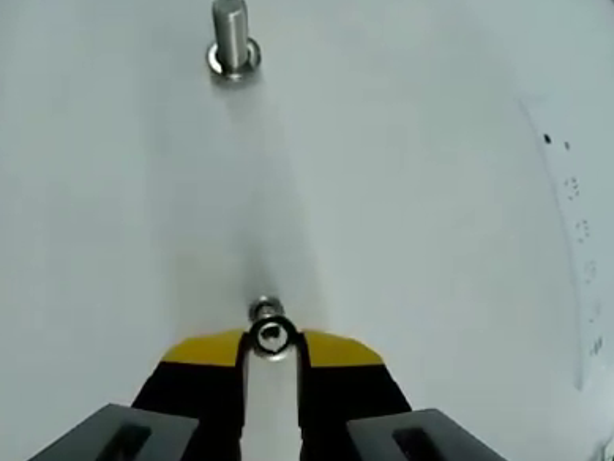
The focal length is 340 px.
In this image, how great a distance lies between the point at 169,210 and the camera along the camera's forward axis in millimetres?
191

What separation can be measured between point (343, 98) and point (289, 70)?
1.68 inches

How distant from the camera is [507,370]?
21.5 centimetres

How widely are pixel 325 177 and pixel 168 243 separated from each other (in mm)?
106

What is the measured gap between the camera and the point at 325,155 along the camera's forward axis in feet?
0.69

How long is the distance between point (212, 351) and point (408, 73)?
0.764 feet

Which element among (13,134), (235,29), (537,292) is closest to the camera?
(235,29)

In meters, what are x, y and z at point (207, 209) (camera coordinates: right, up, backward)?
(-0.059, 0.012, -0.195)

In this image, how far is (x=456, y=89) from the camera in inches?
9.27

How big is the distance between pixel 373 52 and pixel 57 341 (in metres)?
0.31

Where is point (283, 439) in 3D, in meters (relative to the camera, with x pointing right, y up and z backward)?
(-0.010, -0.135, -0.185)

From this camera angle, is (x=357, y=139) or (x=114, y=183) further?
(x=357, y=139)

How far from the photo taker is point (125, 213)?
0.19 metres

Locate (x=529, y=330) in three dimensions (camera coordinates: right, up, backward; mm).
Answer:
(183, -87, -222)

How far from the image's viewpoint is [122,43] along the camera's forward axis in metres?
0.20

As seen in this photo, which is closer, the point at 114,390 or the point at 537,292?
the point at 114,390

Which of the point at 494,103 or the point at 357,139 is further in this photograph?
the point at 494,103

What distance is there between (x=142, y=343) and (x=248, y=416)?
0.08 m

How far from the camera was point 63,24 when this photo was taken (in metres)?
0.19

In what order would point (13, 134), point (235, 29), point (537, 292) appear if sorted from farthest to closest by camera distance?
point (537, 292), point (13, 134), point (235, 29)

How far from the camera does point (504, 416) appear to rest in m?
0.21

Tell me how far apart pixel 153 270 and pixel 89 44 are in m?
0.19

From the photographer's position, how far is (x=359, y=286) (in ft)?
0.67
